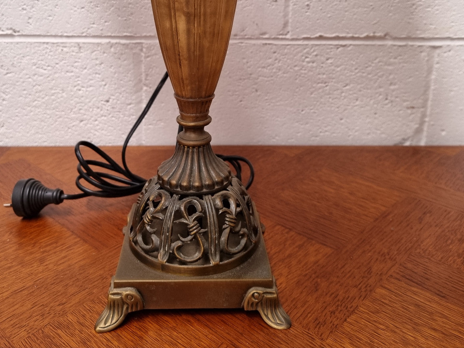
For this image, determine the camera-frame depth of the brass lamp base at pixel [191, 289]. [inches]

24.1

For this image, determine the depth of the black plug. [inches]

29.3

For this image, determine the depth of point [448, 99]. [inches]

37.2

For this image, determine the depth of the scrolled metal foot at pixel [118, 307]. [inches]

23.9

